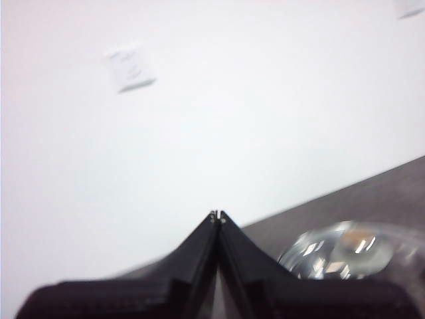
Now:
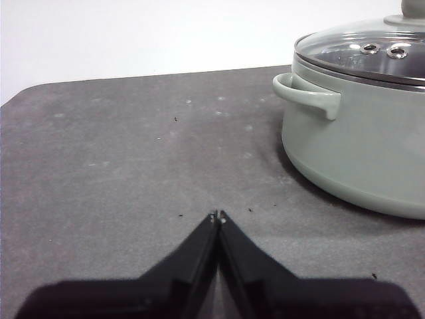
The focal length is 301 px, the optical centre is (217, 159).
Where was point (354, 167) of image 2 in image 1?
out of view
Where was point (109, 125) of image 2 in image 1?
out of view
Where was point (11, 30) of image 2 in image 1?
[20, 264]
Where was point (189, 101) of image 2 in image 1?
hidden
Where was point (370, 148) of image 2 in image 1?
out of view
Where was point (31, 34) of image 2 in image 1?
[38, 262]
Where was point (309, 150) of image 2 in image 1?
out of view
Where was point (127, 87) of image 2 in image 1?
hidden
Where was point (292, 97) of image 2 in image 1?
out of view
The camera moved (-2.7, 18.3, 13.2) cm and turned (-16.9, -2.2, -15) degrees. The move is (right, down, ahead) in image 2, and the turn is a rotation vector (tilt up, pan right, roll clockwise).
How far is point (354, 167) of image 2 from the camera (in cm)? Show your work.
Match in image 1: out of view, so can't triangulate
Depth by eye ~ 27.1 cm
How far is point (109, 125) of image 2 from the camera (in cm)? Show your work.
Match in image 1: out of view, so can't triangulate
Depth by eye ~ 50.9 cm
